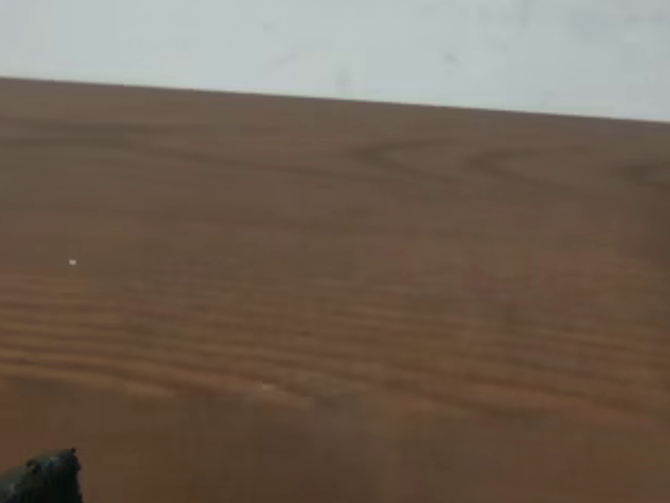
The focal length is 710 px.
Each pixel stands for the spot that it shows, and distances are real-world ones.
est. distance the spot at <467, 226> to the spot at <484, 70>:
0.193 meters
the spot at <85, 295> distance to camera:
0.392 meters
depth at the spot at <228, 63>:
0.604 meters
